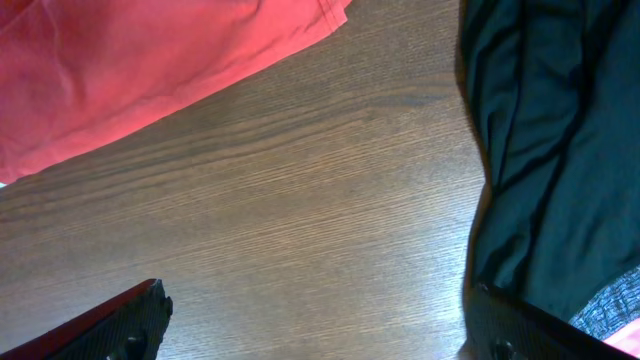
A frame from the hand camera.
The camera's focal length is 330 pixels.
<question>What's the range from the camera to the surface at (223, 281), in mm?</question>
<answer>~299 mm</answer>
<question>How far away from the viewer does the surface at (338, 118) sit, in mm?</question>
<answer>~274 mm</answer>
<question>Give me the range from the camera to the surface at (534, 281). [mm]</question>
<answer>~251 mm</answer>
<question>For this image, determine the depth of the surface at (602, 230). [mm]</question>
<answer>~248 mm</answer>
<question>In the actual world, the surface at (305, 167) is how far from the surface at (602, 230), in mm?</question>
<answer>~238 mm</answer>
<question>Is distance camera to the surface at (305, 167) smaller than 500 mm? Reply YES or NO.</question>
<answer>YES</answer>
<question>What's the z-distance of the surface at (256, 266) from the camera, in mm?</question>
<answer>~295 mm</answer>
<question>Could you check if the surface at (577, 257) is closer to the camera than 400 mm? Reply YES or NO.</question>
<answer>YES</answer>
